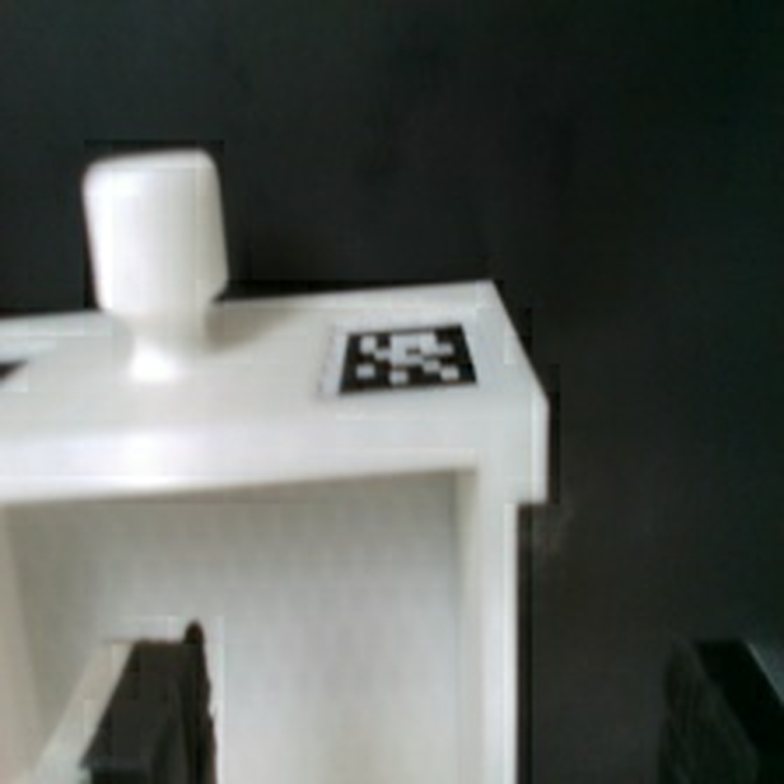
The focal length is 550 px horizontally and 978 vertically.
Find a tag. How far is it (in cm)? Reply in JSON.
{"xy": [411, 355], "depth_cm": 8.5}
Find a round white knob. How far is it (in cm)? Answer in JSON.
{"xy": [152, 253], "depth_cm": 8.0}
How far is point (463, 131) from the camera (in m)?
0.106
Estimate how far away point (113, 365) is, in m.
0.091
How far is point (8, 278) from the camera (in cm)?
11.2
